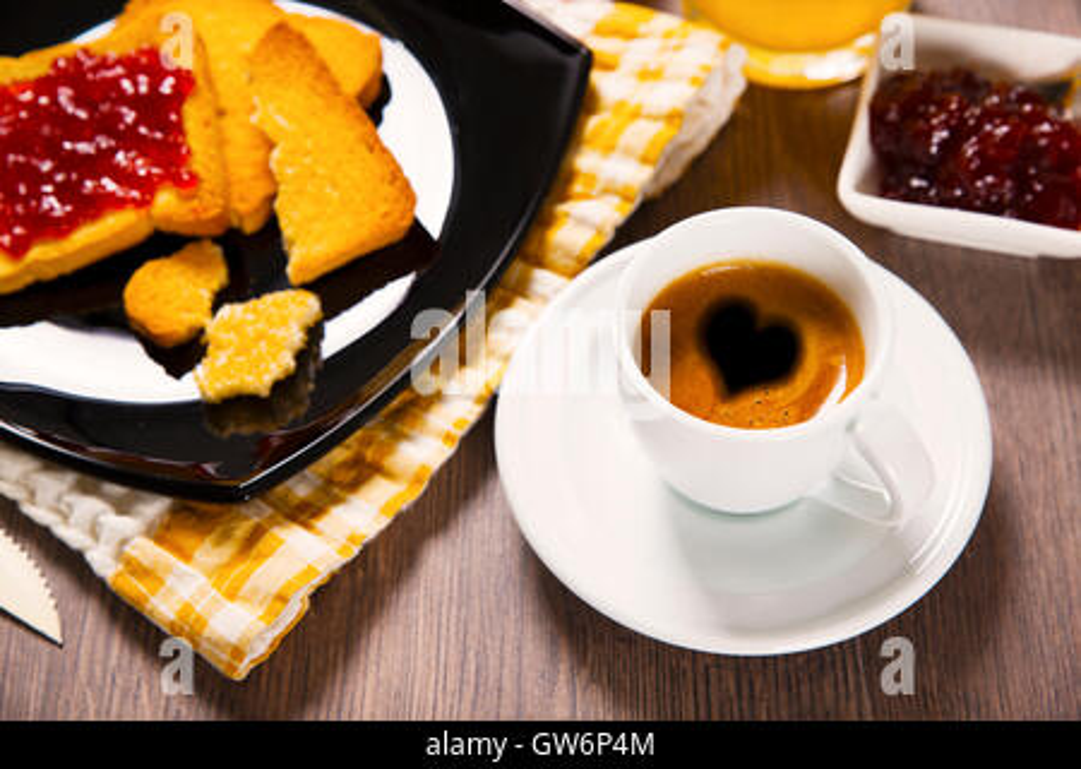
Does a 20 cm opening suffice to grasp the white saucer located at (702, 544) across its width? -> Yes.
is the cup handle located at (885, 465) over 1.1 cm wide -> Yes.
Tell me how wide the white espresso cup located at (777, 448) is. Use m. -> Approximately 0.070 m.
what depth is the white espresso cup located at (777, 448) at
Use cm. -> Approximately 35.8 cm.
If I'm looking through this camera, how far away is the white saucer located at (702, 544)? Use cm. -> Approximately 39.1 cm.
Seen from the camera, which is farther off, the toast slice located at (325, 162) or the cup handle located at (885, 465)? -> The toast slice.
